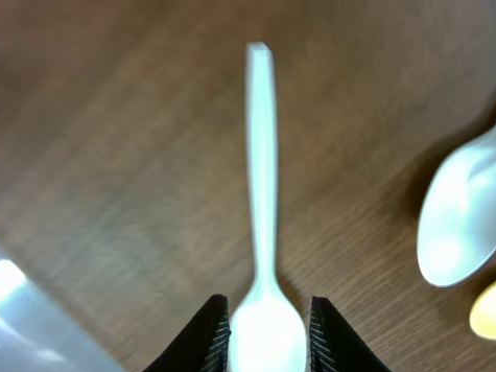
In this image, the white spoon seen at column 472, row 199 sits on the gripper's right.
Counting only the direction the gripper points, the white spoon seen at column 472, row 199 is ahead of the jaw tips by 59 mm.
